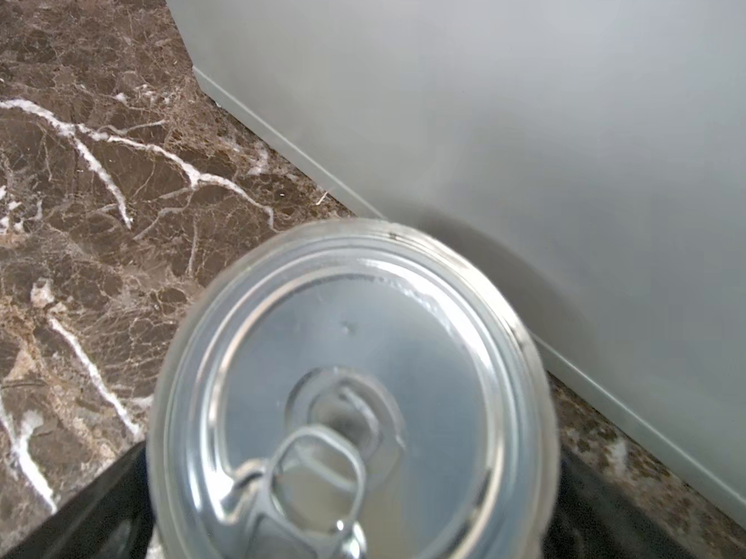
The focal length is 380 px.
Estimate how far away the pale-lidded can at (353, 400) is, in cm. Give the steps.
Actual size ≈ 8.3 cm
Edge pixels: (154, 400), (551, 400)
Apparent size = 551 − 154 = 397 px
Depth = focal length × actual size ÷ apparent size = 380 × 8.3 ÷ 397 = 7.9 cm
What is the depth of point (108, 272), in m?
0.212
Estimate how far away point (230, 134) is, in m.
0.251
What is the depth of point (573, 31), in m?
0.078
